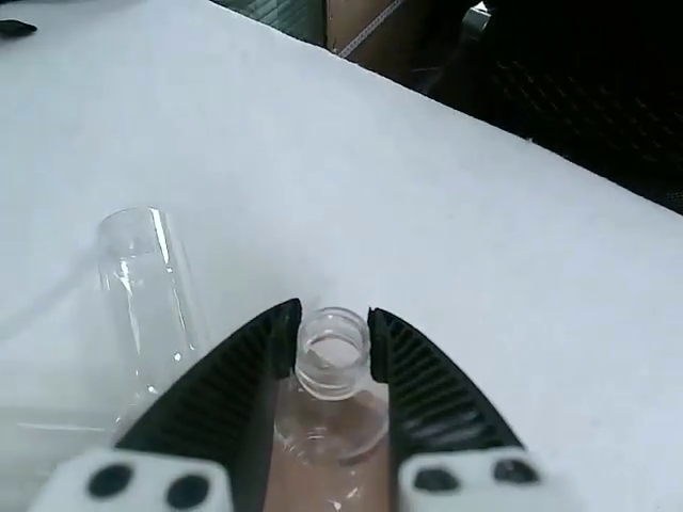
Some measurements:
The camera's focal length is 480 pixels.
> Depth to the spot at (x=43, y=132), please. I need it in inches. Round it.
12 in
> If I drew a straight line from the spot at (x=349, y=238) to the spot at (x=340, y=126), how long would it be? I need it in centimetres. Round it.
9 cm
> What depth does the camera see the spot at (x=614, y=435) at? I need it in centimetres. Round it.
22 cm
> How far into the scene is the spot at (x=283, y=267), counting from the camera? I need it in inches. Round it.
10 in
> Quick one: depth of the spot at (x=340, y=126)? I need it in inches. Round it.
13 in
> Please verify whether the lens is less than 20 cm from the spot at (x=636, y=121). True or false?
False
